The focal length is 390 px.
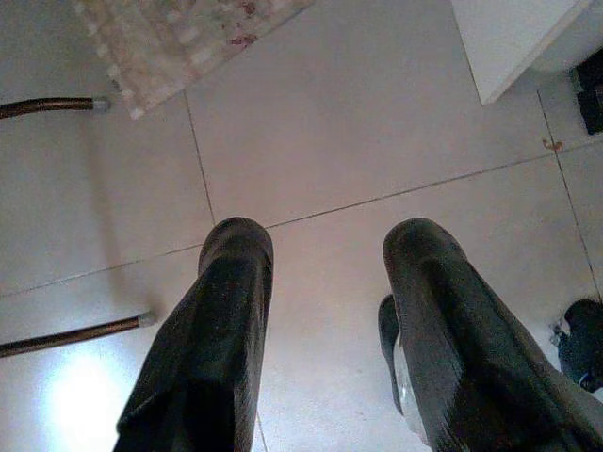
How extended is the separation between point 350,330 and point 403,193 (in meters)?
0.242

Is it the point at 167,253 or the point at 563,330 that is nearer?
the point at 563,330

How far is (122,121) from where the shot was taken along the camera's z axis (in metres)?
0.708

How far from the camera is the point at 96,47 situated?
72.3 cm

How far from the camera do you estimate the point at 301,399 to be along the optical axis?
637 millimetres

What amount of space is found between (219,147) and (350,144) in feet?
0.756

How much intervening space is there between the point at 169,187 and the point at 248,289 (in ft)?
2.188

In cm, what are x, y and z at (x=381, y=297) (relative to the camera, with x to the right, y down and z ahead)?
(12.4, 11.6, 62.4)

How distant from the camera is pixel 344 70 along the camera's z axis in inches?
25.50

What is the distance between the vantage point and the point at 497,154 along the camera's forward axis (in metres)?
0.604

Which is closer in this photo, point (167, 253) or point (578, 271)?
point (578, 271)

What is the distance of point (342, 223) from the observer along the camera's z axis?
0.637 metres

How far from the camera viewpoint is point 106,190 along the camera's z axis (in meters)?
0.707

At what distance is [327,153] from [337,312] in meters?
0.266

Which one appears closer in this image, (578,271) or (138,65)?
(578,271)

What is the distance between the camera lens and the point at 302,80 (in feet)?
2.162

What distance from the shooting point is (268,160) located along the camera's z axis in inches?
26.07

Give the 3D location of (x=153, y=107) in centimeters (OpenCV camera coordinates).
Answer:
(-27.9, -21.7, 70.0)

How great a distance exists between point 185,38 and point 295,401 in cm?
67.2

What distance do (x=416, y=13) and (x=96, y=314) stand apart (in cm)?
77.3

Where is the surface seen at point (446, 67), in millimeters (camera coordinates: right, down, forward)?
(231, -259, 622)
